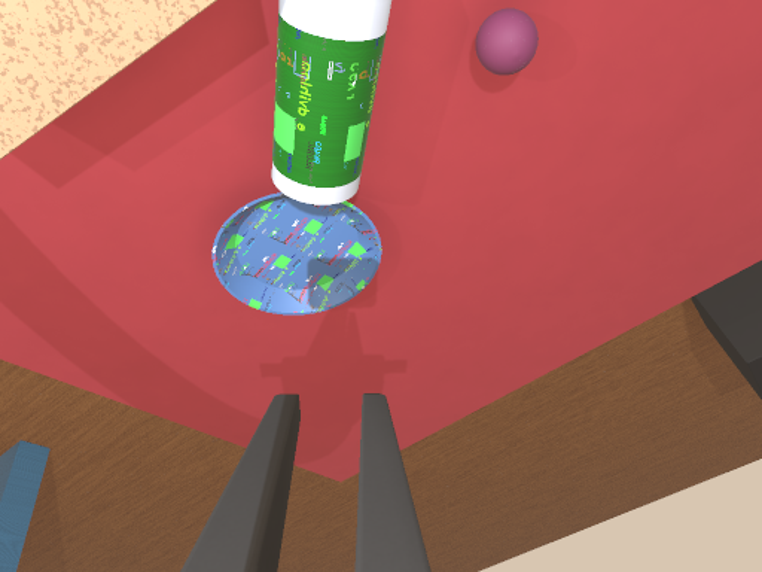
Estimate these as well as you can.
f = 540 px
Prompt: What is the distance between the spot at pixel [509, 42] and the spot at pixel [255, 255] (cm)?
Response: 28.2 cm.

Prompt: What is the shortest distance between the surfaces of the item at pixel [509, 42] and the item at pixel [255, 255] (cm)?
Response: 14.9 cm.

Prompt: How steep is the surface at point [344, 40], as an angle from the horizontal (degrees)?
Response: 5 degrees.

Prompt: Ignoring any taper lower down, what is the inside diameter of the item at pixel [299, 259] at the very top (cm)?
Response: 14.6 cm.

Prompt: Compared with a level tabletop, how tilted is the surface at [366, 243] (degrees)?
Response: 45 degrees.

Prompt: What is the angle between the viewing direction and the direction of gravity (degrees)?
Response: 47 degrees.

